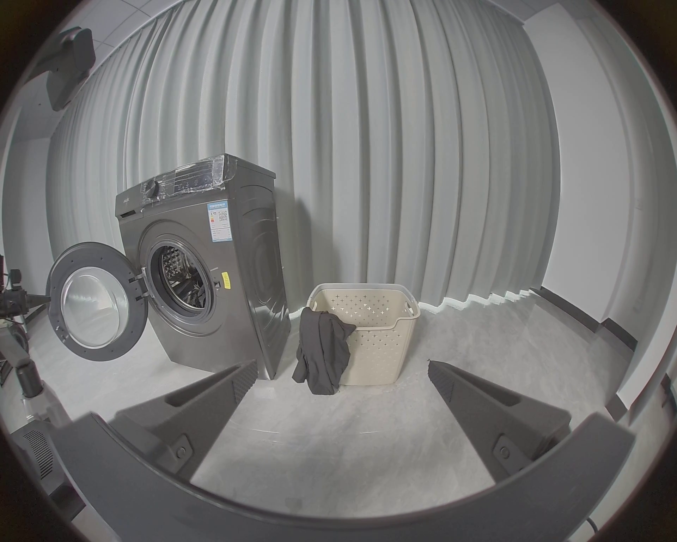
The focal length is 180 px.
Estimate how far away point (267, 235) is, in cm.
71.7
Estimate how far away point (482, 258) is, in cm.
112.0
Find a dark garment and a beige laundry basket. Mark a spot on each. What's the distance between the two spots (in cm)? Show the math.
Dark garment: pixel (323, 354), depth ≈ 56.4 cm
Beige laundry basket: pixel (384, 313), depth ≈ 81.9 cm
Difference across the image ≈ 27.2 cm
Depth difference = 81.9 - 56.4 = 25.5 cm
Straight-line distance = √(difference across the image² + depth difference²) = √(27.2² + 25.5²) = 37.3 cm
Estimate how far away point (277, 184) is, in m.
0.898
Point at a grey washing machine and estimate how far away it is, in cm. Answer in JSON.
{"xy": [198, 228], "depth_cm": 45.6}
